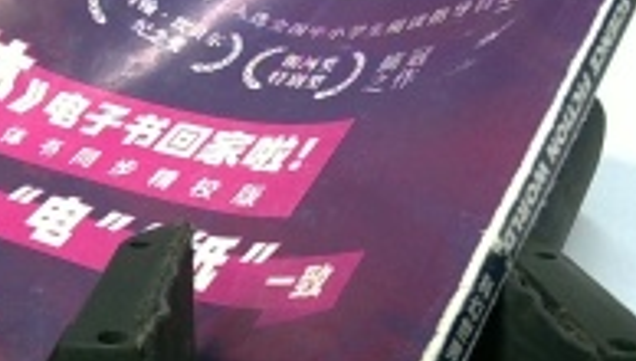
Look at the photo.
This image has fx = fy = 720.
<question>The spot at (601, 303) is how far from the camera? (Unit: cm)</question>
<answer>7.9</answer>
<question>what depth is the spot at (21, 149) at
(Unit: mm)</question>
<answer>142</answer>
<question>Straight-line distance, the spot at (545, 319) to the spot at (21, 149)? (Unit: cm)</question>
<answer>10.9</answer>
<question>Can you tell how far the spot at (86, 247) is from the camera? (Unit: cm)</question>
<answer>11.4</answer>
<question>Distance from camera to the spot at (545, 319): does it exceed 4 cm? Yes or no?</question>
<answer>yes</answer>
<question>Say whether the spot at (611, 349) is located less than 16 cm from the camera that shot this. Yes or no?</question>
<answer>yes</answer>
